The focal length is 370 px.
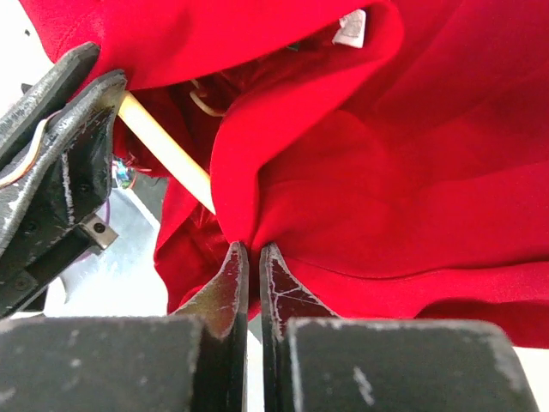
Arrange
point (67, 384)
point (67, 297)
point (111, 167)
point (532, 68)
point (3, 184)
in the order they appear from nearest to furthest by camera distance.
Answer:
point (67, 384), point (3, 184), point (111, 167), point (532, 68), point (67, 297)

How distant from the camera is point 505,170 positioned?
0.756 ft

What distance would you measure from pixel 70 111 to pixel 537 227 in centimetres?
24.8

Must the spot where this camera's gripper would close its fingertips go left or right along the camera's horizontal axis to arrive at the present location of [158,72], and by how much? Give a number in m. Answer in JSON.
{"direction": "left", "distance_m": 0.036}

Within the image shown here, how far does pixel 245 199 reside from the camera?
144 millimetres

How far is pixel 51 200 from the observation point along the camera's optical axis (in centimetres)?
15.7

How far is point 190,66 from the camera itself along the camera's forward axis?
5.39 inches

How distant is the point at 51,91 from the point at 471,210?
23.0 centimetres

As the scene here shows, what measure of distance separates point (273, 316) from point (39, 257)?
5.62 inches

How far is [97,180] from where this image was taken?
0.17m

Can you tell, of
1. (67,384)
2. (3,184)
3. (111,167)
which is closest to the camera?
(67,384)

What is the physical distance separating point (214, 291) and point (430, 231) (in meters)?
0.18

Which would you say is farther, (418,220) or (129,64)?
(418,220)

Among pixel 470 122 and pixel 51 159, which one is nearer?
pixel 51 159

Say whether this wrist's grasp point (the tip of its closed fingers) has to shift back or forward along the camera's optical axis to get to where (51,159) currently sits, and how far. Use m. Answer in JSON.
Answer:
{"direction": "back", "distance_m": 0.022}

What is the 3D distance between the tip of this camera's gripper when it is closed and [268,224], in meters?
0.01

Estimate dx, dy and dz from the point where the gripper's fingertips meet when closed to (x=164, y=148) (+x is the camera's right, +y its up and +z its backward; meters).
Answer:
(-0.038, 0.041, -0.001)

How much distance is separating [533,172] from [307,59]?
160 mm

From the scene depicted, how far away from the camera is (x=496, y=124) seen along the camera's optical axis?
9.23 inches

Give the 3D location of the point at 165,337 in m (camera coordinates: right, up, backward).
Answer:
(-0.010, -0.012, -0.033)

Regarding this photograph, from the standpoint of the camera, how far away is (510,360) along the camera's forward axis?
3.3 centimetres

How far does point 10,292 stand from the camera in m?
0.15

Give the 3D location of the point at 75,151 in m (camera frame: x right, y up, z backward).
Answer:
(-0.077, 0.021, -0.140)

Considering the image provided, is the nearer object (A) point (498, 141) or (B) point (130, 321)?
(B) point (130, 321)

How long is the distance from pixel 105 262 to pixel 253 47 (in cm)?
54.1

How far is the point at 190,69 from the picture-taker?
0.451 ft

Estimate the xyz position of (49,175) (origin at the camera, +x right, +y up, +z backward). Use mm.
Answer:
(-87, 12, -139)
